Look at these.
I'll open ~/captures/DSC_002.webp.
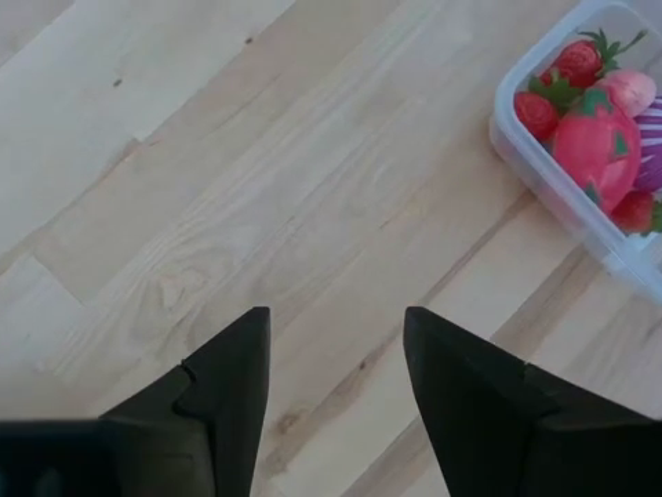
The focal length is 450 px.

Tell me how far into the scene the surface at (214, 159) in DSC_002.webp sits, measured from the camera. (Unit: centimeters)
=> Approx. 26.7 cm
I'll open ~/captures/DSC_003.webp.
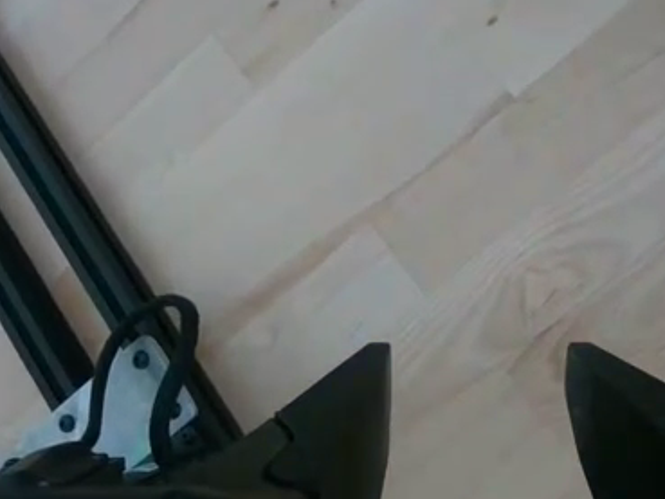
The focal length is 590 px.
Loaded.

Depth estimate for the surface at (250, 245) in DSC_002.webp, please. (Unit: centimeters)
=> Approx. 26.6 cm
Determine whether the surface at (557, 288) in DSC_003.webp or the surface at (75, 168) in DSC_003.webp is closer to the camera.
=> The surface at (557, 288) in DSC_003.webp
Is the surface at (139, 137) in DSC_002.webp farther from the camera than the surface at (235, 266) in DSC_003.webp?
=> No
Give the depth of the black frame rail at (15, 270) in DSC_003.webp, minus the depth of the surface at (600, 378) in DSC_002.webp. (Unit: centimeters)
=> 6.8 cm
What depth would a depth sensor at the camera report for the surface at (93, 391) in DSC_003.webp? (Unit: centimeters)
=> Approx. 29.6 cm
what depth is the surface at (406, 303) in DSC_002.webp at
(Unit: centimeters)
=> Approx. 27.4 cm
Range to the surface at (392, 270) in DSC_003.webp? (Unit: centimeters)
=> Approx. 28.3 cm
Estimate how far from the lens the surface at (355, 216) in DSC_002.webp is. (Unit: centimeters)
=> Approx. 27.5 cm
